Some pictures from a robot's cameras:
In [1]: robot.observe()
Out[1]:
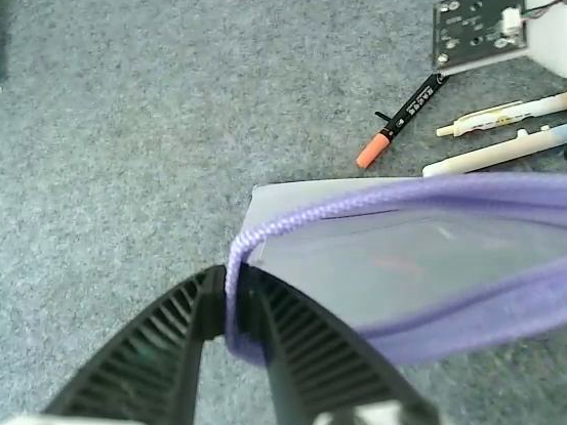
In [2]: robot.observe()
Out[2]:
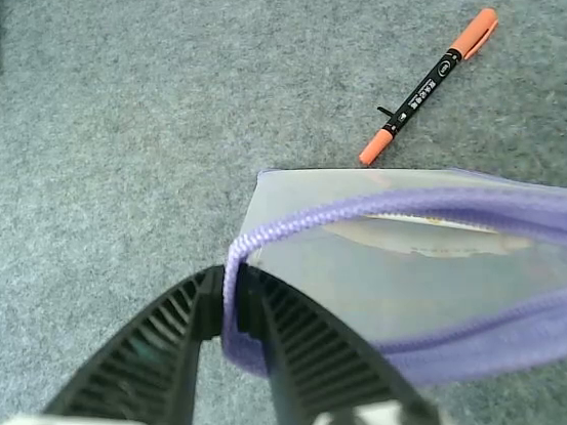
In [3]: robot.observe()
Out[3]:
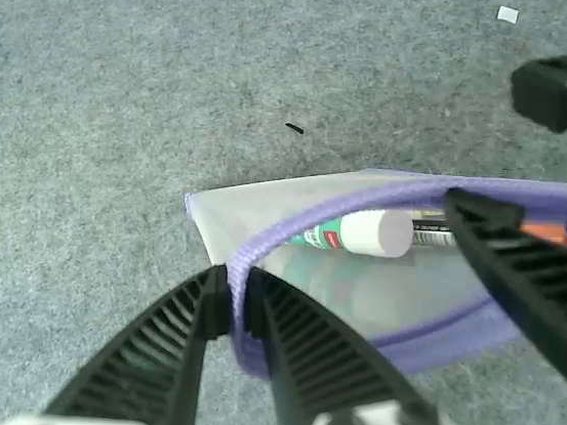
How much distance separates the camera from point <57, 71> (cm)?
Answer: 30.6 centimetres.
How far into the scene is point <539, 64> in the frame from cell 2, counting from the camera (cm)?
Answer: 27.8 centimetres.
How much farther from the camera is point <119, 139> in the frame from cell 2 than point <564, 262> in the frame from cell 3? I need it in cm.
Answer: 17.7 centimetres.
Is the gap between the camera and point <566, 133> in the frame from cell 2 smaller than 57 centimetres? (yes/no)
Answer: Yes.
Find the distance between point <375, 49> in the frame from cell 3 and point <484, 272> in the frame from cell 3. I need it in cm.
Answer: 22.5 centimetres.
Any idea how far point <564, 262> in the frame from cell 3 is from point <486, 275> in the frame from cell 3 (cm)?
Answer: 1.7 centimetres.
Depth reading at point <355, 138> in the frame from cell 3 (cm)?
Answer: 30.6 centimetres.
